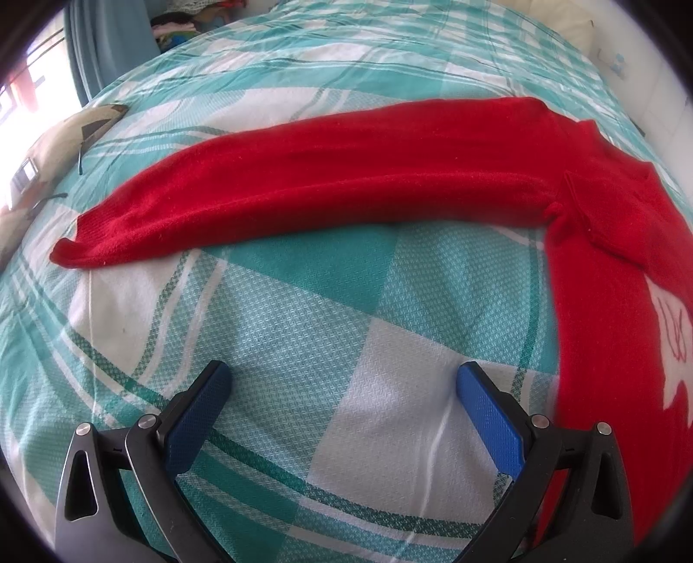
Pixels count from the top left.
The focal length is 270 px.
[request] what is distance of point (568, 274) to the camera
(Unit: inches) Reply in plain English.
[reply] By my estimate, point (568, 274) is 4.1 inches from the camera.
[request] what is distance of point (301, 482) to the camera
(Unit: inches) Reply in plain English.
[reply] By my estimate, point (301, 482) is 3.0 inches from the camera.
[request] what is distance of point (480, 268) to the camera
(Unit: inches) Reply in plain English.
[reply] By my estimate, point (480, 268) is 4.4 inches from the camera.
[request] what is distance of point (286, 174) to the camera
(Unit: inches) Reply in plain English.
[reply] By my estimate, point (286, 174) is 5.1 inches from the camera.
